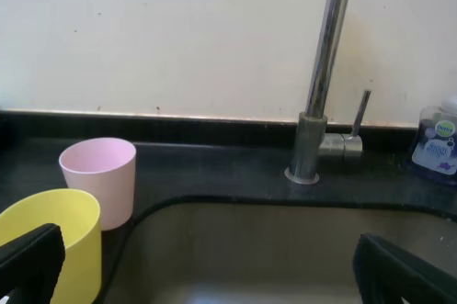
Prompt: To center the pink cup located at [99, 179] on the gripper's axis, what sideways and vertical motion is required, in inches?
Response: Left: 4.3 in, down: 3.7 in.

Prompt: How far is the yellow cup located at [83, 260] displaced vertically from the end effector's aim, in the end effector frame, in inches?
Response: Down: 4.1 in.

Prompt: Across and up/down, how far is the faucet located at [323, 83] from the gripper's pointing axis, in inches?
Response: Right: 5.1 in, down: 1.5 in.

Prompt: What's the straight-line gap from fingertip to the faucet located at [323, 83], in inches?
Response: 12.5 in.

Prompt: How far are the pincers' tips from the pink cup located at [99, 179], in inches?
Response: 8.5 in.

